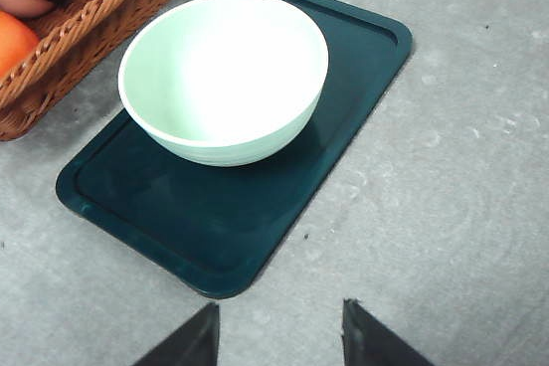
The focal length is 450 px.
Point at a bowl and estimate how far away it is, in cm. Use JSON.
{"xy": [221, 80], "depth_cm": 33.8}
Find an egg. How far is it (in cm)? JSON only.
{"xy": [13, 0], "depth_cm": 38.1}
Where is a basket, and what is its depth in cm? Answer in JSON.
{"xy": [101, 15], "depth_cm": 32.9}
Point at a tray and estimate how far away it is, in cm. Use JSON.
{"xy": [209, 224], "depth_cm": 29.9}
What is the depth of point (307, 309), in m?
0.27
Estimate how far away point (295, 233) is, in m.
0.30
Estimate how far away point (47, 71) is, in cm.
31.1
